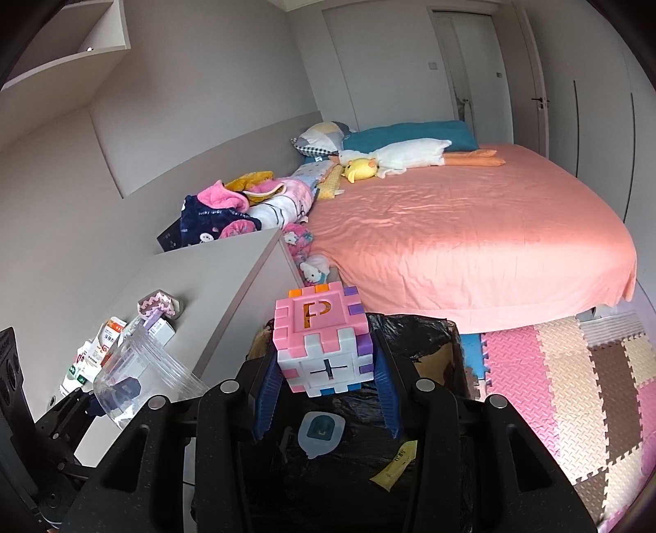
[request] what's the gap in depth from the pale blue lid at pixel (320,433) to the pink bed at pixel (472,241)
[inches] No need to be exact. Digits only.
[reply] 15
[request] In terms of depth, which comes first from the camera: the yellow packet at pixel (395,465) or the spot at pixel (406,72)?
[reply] yellow packet at pixel (395,465)
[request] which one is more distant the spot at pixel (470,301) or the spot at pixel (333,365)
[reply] spot at pixel (470,301)
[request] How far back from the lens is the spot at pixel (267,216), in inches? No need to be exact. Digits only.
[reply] 34
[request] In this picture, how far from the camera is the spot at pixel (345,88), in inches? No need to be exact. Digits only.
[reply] 88
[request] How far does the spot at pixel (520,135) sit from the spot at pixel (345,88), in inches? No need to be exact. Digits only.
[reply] 84
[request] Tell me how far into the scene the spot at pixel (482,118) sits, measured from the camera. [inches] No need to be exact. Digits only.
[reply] 110
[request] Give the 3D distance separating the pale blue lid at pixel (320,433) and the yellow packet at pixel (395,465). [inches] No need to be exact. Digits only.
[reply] 6
